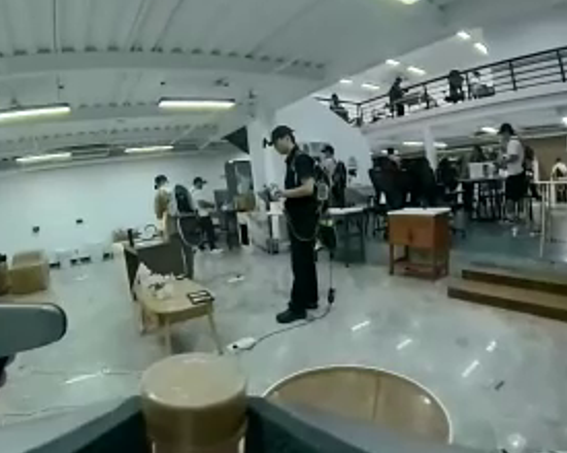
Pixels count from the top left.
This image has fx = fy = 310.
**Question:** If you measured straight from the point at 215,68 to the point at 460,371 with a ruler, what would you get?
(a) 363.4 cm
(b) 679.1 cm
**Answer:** a

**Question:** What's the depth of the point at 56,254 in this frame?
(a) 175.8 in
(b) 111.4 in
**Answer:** a

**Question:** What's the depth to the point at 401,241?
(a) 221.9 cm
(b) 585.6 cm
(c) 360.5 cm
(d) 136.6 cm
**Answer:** c

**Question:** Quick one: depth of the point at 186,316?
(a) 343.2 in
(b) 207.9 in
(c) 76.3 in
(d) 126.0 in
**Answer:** c

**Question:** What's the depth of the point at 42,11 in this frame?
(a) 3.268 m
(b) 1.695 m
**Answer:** b

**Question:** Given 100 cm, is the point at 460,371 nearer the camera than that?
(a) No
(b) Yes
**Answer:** a

